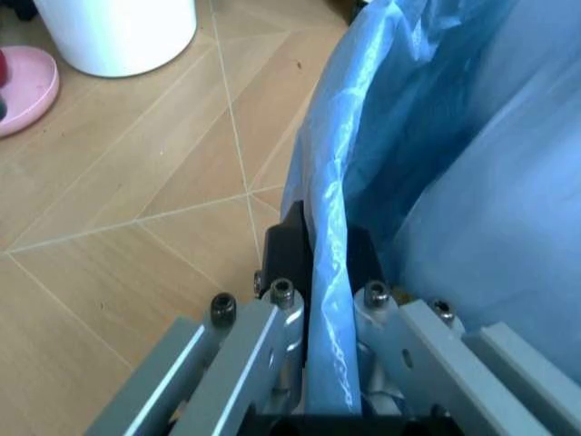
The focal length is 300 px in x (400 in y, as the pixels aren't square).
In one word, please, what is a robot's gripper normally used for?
Grasping

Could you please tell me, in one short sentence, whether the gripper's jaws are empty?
No, the jaws have some plastic between them.

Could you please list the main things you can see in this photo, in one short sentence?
There is blue plastic, a metal gripper, a white container and a pink dish on a wood-patterned surface.

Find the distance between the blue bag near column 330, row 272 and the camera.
8.3 centimeters

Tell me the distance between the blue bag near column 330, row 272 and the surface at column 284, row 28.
84.9 centimeters

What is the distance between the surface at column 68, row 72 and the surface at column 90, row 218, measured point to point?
35.4 centimeters

